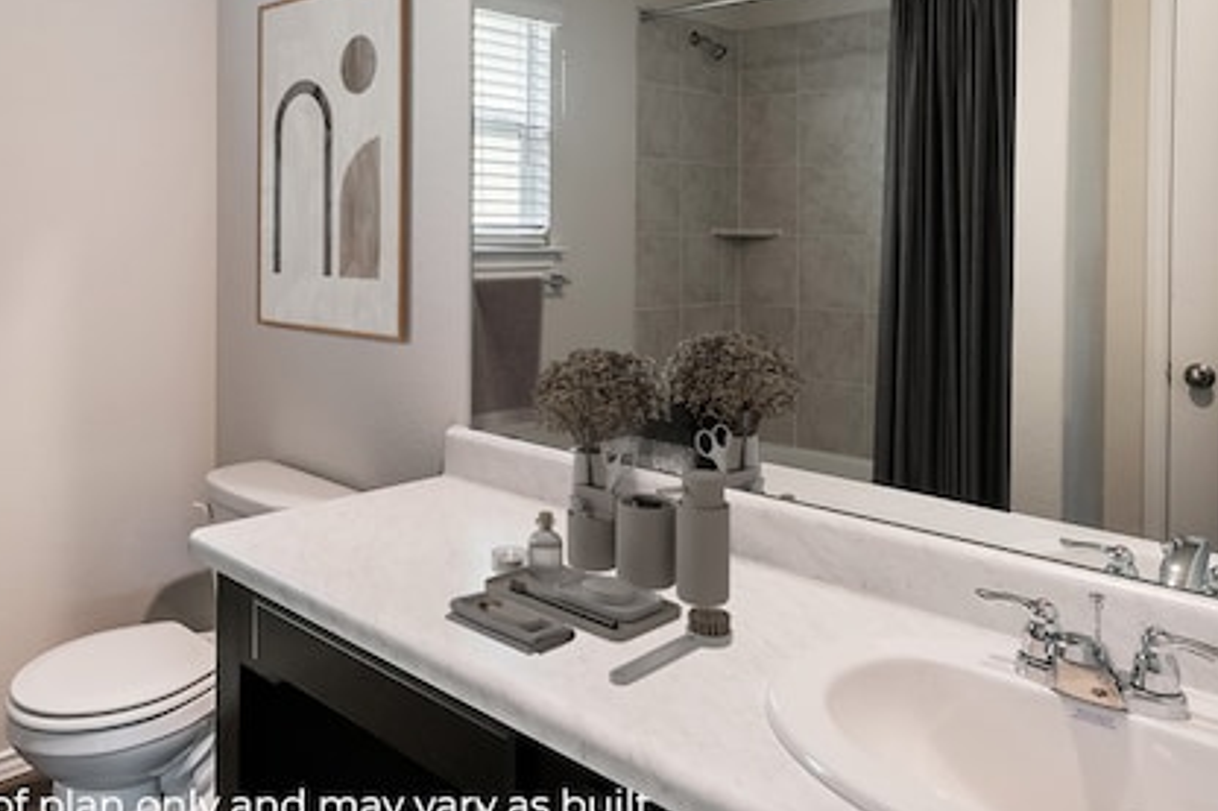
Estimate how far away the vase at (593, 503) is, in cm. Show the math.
Edge pixels: (591, 451), (591, 572)
True span ~ 16.8 cm
Apparent span = 572 - 451 = 121 px
Focal length ~ 950 px
Depth = focal length * true span / apparent span = 950 * 16.8 / 121 = 131.9 cm
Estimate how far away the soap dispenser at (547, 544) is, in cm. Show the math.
Edge pixels: (545, 509), (545, 571)
True span ~ 8.4 cm
Apparent span = 571 - 509 = 62 px
Depth = focal length * true span / apparent span = 950 * 8.4 / 62 = 128.7 cm
